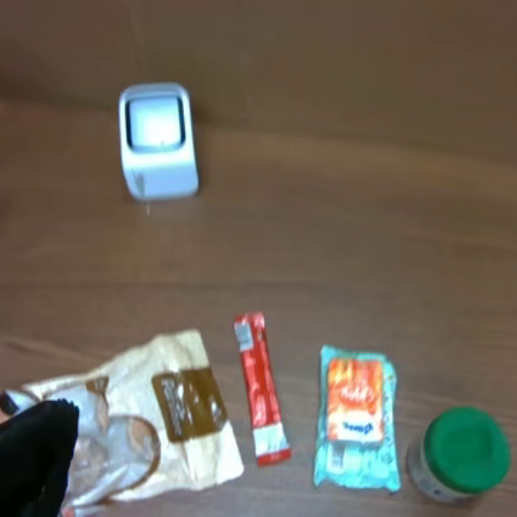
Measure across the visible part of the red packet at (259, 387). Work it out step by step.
Actual size ≈ 15.6 cm
Edge pixels: (245, 315), (275, 462)
Size in the image = √((275 - 245)² + (462 - 315)²) = 150 px
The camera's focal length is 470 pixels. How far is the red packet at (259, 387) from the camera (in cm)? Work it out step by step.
Depth = focal length · actual size / size in the image = 470 · 15.6 / 150 = 48.9 cm
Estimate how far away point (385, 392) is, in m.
0.44
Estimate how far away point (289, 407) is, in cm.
47.2
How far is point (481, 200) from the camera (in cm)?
63.2
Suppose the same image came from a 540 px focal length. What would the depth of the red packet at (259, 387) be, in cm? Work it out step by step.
Depth = focal length · actual size / size in the image = 540 · 15.6 / 150 = 56.2 cm
